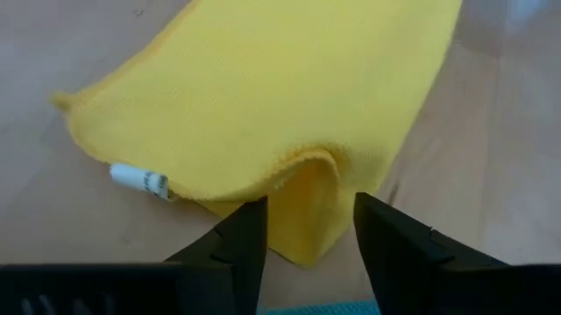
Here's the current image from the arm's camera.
Up or down from the gripper's aim in the wrist cam: how far to the yellow microfiber towel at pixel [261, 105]?
[A] 33 mm up [B] 33 mm down
Answer: [A] 33 mm up
The yellow microfiber towel, relative to the gripper: left side or right side?
[A] right [B] left
Answer: [B] left
Compute the depth of the yellow microfiber towel in camera coordinates.
[A] 78 mm [B] 241 mm [C] 423 mm [D] 137 mm
Answer: [D] 137 mm
